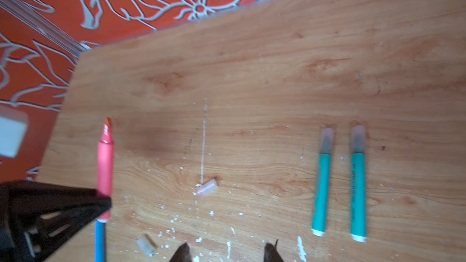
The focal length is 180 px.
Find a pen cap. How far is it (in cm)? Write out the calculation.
Position in the image: (358, 130)
Edge pixels: (357, 125), (358, 152)
Apparent size = √((358 - 357)² + (152 - 125)²) = 27 px
True size ≈ 3.6 cm
Depth = focal length · true size / apparent size = 180 · 3.6 / 27 = 24.0 cm
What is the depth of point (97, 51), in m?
0.581
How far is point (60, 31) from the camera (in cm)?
58.2
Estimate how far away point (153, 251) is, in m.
0.317
